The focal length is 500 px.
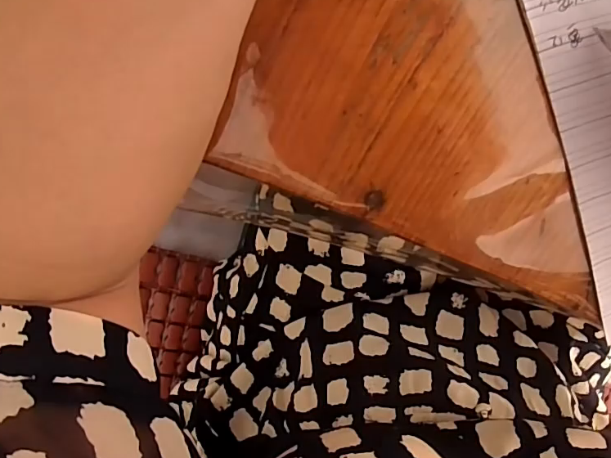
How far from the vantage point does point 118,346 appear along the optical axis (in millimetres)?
154

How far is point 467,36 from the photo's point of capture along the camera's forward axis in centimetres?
14.8

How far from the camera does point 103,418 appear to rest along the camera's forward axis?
12.7cm

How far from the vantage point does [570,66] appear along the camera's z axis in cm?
14.5

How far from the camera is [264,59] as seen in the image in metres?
0.156

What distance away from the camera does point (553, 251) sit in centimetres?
18.0

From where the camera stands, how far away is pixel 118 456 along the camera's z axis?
4.91 inches

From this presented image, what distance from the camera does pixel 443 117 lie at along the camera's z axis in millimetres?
161
